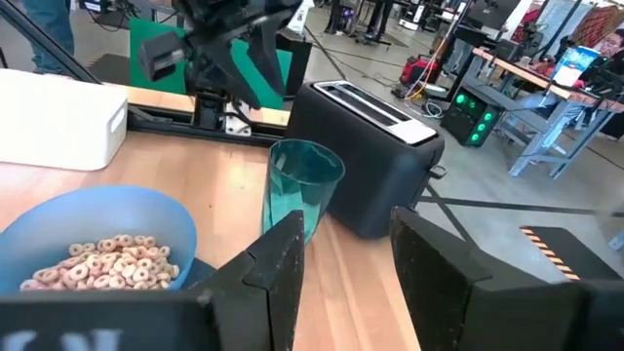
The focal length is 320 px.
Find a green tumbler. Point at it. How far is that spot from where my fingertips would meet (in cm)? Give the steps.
Where the fingertips would meet: at (341, 226), depth ≈ 10.9 cm
Green tumbler: at (306, 167), depth ≈ 40.5 cm
Forward = object depth − fingertip depth = 40.5 − 10.9 = 29.6 cm
Right of the fingertips ≈ -1.6 cm
Down from the fingertips ≈ -2.6 cm
Distance = √(forward² + right² + down²) = √(29.6² + (-1.6)² + (-2.6)²) = 29.8 cm
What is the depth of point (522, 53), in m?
3.071
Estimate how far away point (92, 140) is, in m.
0.453
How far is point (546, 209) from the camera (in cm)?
257.6
